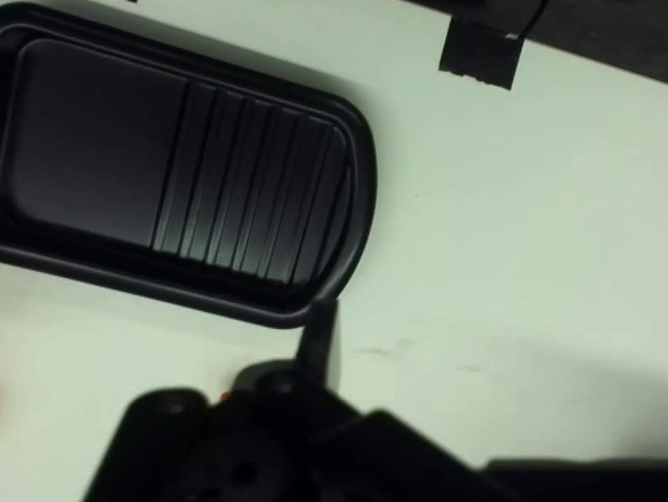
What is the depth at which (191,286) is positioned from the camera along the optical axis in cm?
40.6

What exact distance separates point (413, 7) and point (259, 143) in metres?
0.128

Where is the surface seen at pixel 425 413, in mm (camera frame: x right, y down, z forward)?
(67, 119, 453)

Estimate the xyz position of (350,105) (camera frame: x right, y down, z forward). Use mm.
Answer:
(10, -90, 383)

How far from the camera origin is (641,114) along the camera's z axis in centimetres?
40.1

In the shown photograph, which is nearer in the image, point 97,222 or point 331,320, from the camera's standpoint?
point 331,320

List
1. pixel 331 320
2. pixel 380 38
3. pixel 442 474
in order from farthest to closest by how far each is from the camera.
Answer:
pixel 380 38, pixel 331 320, pixel 442 474

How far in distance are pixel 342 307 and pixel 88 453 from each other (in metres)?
0.208

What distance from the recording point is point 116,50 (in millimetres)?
375

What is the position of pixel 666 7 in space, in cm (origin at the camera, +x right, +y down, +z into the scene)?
(60.3, -44.2, 108.5)

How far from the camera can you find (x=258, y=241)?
41.8 cm

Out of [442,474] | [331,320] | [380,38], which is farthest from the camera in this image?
[380,38]

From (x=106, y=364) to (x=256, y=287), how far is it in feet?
0.388

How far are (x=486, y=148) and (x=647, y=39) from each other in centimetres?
89.5

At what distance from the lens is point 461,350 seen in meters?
0.441

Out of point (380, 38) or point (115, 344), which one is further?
point (115, 344)

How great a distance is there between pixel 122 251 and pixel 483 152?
0.245m

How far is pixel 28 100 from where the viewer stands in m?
0.396

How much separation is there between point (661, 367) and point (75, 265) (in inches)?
16.17

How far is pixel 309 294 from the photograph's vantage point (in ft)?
1.363

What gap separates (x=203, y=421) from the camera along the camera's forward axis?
110 mm

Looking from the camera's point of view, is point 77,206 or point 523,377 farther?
point 523,377

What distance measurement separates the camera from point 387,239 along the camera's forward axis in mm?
422
